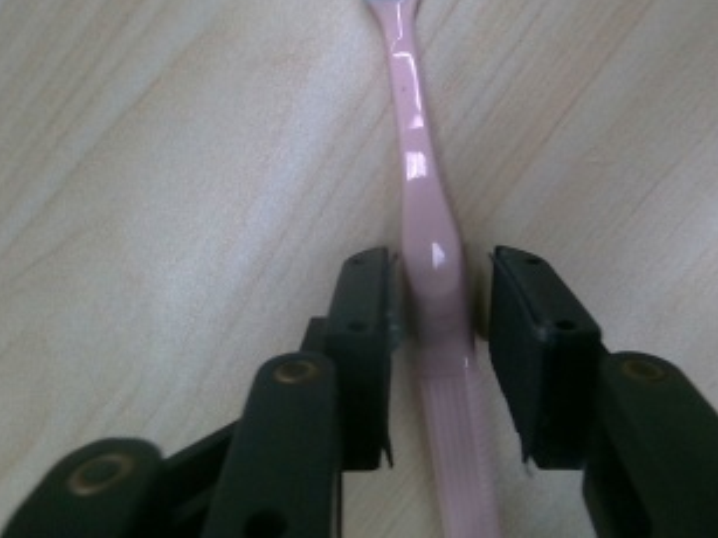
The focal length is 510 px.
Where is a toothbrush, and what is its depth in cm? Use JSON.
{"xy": [429, 235], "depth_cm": 9.8}
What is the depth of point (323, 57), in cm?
10.3
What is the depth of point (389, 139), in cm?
10.6
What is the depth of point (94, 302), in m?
0.108
